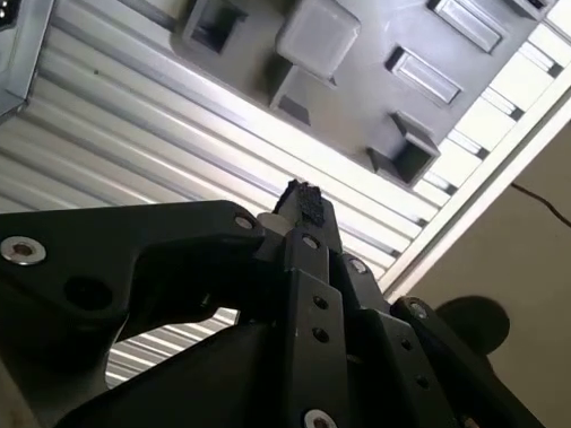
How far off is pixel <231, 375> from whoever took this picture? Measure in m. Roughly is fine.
0.07
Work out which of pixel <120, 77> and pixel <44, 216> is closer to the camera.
pixel <44, 216>
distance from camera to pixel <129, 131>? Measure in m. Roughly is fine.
0.36
